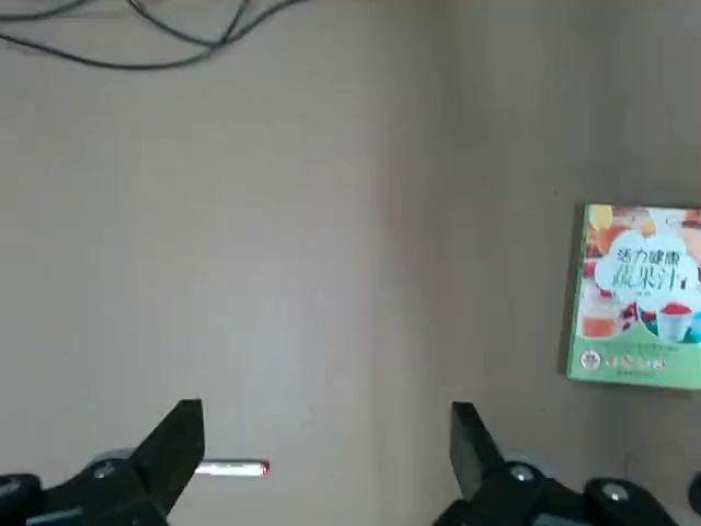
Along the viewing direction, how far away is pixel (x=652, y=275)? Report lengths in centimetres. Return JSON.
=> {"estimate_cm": 56.7}
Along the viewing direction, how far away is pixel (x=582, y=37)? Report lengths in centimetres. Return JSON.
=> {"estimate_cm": 54.9}
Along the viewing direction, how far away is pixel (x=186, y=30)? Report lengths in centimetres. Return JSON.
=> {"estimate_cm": 54.8}
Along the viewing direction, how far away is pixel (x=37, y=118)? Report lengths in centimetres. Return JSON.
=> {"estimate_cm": 55.9}
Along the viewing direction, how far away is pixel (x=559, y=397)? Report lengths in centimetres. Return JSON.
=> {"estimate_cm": 59.7}
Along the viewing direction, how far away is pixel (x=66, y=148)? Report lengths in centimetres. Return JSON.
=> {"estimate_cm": 56.3}
